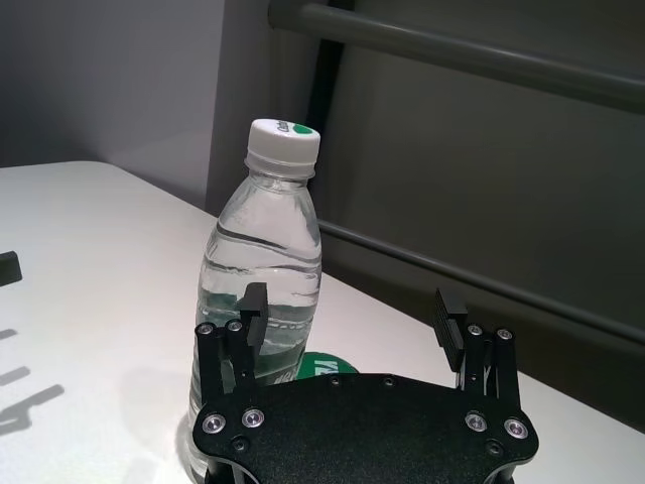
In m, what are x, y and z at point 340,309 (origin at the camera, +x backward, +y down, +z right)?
(-0.447, 0.070, 0.017)

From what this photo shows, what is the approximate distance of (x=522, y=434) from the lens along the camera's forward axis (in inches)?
3.94

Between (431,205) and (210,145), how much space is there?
1.588 ft

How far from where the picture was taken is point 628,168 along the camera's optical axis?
2.272 feet

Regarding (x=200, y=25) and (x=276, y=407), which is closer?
(x=276, y=407)

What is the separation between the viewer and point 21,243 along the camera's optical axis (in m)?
0.441

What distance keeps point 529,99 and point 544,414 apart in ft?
1.897

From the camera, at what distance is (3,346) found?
12.35 inches

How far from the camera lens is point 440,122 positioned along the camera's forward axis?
31.36 inches

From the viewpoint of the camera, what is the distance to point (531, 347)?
88.5 centimetres

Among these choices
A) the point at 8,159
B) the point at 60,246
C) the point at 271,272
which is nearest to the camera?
the point at 271,272

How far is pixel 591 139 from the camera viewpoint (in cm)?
70.0

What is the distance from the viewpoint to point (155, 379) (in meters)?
0.317

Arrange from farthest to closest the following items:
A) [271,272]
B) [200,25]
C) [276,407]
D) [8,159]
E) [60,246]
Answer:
[8,159]
[200,25]
[60,246]
[271,272]
[276,407]

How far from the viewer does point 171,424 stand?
0.287 metres

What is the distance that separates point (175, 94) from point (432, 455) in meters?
0.651

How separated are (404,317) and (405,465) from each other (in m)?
0.374

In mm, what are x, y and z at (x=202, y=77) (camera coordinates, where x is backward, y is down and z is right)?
(-588, -252, -183)

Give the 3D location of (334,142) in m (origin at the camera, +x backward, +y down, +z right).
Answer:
(-0.915, -0.239, 0.021)

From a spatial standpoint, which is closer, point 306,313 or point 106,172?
point 306,313

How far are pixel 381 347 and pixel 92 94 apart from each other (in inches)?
25.33

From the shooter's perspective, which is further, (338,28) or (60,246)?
(338,28)

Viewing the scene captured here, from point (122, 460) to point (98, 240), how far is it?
29.8cm
